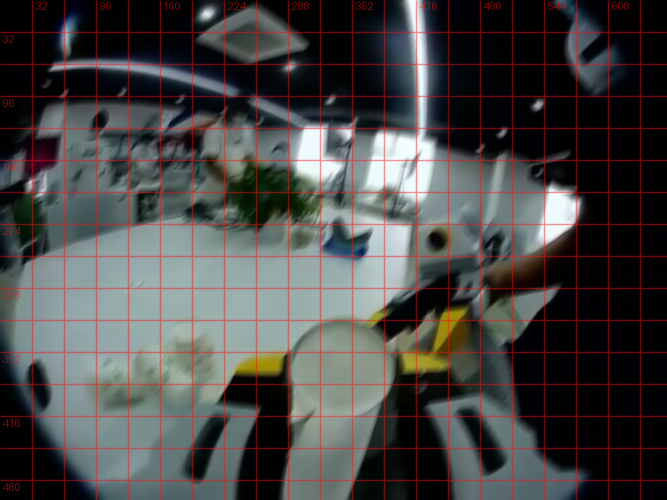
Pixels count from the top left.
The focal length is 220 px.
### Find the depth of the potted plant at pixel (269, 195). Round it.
~0.8 m.

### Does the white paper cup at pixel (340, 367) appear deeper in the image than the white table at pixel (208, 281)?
No.

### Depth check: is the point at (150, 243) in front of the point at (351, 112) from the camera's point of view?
Yes.

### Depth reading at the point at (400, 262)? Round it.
~0.9 m.

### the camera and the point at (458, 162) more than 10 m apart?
No.

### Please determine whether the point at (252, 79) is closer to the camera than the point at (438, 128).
Yes.

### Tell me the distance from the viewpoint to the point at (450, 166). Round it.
~4.8 m.

